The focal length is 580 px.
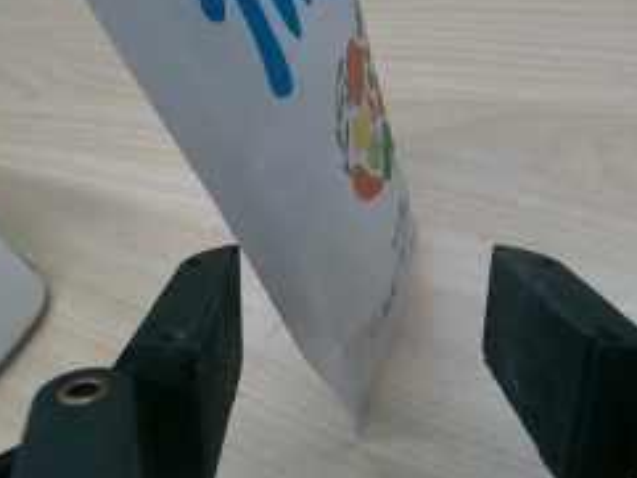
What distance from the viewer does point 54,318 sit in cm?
20.2

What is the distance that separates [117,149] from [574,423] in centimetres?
23.1

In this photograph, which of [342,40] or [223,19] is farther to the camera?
[342,40]

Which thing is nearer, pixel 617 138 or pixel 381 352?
pixel 381 352

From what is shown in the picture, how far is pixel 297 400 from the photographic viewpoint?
15.8cm

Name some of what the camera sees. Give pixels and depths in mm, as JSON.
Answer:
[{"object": "pouch", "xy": [286, 106], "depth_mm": 89}]

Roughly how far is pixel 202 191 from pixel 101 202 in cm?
4.6

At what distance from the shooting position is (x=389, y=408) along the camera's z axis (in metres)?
0.150

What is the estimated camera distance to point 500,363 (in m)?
0.096

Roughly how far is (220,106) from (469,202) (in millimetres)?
128

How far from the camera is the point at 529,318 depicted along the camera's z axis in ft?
0.279

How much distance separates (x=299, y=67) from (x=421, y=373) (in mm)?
93

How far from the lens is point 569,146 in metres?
0.191

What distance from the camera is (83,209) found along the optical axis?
0.776 feet

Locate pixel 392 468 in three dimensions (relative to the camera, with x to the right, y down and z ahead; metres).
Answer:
(0.018, 0.057, 0.140)

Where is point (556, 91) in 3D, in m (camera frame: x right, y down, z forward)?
(0.086, -0.053, 0.208)

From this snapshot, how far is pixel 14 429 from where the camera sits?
0.176 m

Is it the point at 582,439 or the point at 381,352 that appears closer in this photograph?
the point at 582,439
